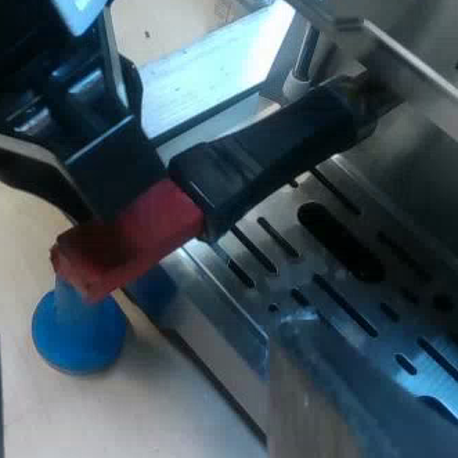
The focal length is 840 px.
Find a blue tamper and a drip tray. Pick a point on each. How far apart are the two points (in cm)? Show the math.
Blue tamper: pixel (79, 327), depth ≈ 43.3 cm
Drip tray: pixel (353, 264), depth ≈ 43.8 cm
Offset across the image ≈ 14.5 cm
Depth offset = 43.8 - 43.3 = 0.5 cm
Total distance = √(offset across the image² + depth offset²) = √(14.5² + 0.5²) = 14.5 cm
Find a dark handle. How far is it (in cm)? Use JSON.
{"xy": [270, 154], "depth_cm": 29.2}
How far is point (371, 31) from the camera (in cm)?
26.9
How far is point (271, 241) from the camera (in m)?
0.441
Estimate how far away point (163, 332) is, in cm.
46.9
